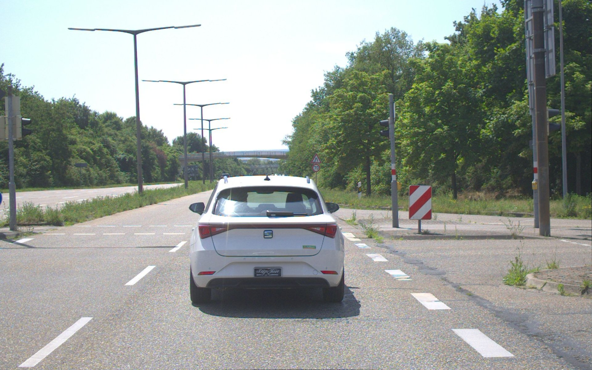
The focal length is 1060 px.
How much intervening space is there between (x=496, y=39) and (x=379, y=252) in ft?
99.8

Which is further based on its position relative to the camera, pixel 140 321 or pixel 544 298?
pixel 544 298

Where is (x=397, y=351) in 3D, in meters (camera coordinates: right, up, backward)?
(0.87, -1.41, -8.86)

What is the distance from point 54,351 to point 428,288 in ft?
19.6

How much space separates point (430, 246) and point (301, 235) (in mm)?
10323

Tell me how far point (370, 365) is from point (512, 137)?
4033cm

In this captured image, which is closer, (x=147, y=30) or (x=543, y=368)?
(x=543, y=368)

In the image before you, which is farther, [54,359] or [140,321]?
[140,321]

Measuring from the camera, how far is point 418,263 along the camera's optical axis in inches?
675

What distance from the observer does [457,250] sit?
19.9 metres

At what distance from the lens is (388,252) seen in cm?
1913

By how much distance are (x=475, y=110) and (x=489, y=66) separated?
7.56 ft

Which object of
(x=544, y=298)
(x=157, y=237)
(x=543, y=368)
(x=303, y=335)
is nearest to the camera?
(x=543, y=368)

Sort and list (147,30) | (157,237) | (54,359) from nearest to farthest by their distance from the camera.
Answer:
(54,359) < (157,237) < (147,30)

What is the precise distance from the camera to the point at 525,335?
9622 mm

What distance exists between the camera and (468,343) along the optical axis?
30.0 feet

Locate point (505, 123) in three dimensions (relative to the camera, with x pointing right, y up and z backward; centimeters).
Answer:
(915, 246, -4561)

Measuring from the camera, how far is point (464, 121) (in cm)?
4851

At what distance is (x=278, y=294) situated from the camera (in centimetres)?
1094

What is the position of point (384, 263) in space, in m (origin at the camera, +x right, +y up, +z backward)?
(1.45, -1.31, -17.05)

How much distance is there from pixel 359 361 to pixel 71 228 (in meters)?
20.7

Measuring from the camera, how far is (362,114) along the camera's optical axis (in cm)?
5654

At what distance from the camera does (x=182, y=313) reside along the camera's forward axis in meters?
11.3
